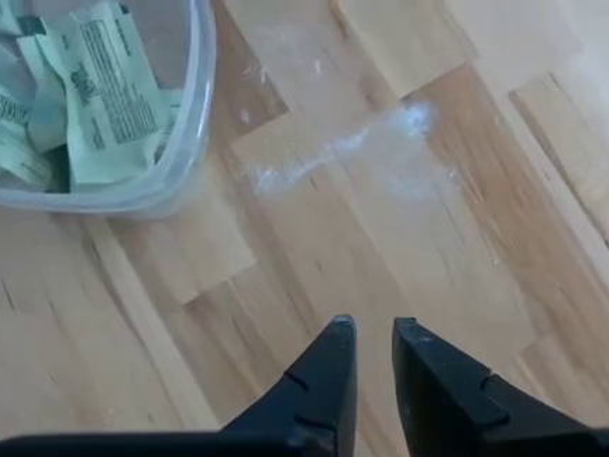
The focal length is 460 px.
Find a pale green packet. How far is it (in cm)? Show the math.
Pixel: (92, 44)
Edge pixels: (66, 102), (154, 82)
Apparent size = √((154 − 66)² + (102 − 82)²) = 90 px
Real size ≈ 3.1 cm
Depth = focal length × real size / apparent size = 460 × 3.1 / 90 = 15.8 cm
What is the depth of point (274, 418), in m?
0.062
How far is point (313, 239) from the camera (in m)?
0.188
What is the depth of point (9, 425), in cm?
17.0
